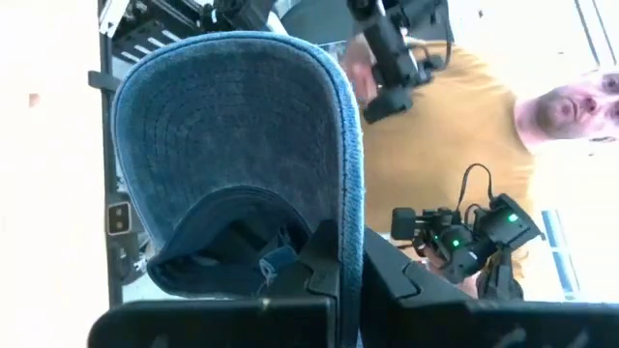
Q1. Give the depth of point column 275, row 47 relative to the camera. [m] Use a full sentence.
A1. Measured from the camera, point column 275, row 47 is 0.127 m away.

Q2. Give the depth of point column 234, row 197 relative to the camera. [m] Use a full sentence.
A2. Measured from the camera, point column 234, row 197 is 0.193 m away.

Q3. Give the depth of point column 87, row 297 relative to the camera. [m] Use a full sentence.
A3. Measured from the camera, point column 87, row 297 is 0.410 m away.

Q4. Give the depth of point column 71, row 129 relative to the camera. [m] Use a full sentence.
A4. Measured from the camera, point column 71, row 129 is 0.436 m away.

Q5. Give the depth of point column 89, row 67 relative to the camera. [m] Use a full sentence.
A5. Measured from the camera, point column 89, row 67 is 0.482 m away.

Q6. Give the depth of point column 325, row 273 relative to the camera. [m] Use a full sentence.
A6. Measured from the camera, point column 325, row 273 is 0.068 m away.

